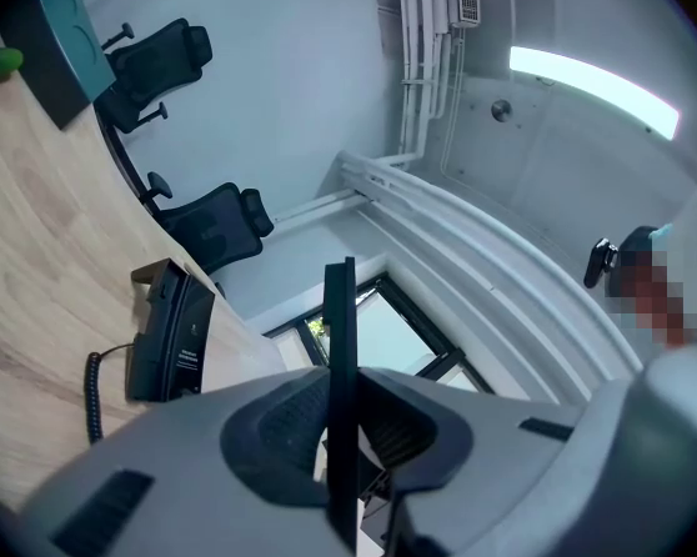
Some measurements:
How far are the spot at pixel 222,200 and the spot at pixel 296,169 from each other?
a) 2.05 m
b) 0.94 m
b) 0.94 m
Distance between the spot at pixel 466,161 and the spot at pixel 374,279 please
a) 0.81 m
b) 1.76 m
b) 1.76 m
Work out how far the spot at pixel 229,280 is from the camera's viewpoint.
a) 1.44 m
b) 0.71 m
a) 1.44 m
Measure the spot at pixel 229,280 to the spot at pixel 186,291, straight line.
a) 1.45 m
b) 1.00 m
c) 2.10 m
a) 1.45 m
